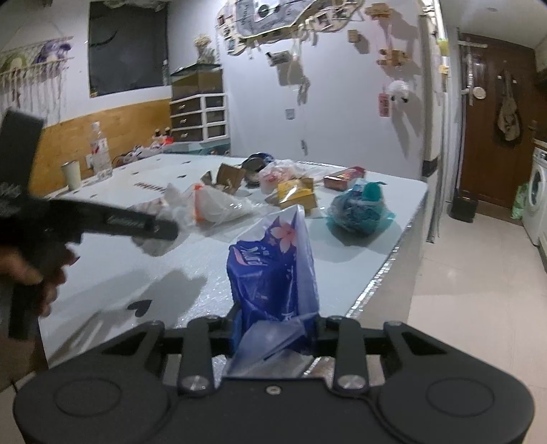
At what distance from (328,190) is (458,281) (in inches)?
51.83

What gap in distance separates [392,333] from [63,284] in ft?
1.197

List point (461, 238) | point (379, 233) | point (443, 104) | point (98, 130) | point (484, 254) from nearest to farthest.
1. point (379, 233)
2. point (98, 130)
3. point (443, 104)
4. point (484, 254)
5. point (461, 238)

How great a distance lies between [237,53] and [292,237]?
5.086ft

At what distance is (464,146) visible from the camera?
226.2cm

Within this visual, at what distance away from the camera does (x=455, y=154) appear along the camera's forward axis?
7.335 ft

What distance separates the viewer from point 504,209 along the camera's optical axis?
2.169 metres

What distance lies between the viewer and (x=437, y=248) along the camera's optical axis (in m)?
1.626

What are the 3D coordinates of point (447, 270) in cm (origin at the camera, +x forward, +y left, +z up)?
(137.8, -108.2, -28.3)

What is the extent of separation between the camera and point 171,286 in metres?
0.255

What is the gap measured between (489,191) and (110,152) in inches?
139.50

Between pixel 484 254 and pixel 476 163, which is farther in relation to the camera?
pixel 476 163

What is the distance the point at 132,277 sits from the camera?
27.3 centimetres

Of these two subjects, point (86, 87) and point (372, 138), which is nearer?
point (372, 138)

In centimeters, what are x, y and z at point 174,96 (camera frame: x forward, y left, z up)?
(148.9, 63.3, 81.1)

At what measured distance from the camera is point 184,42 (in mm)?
1546

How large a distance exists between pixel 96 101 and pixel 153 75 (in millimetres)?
504

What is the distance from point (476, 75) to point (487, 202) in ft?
4.689

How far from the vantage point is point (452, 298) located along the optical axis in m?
1.152

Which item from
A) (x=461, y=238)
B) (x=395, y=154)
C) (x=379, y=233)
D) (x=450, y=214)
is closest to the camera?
(x=379, y=233)

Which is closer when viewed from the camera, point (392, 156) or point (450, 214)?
point (392, 156)

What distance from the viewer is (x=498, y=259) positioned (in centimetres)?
140.1

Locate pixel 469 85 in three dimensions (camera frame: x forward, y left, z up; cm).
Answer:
(185.7, -193.7, 141.3)
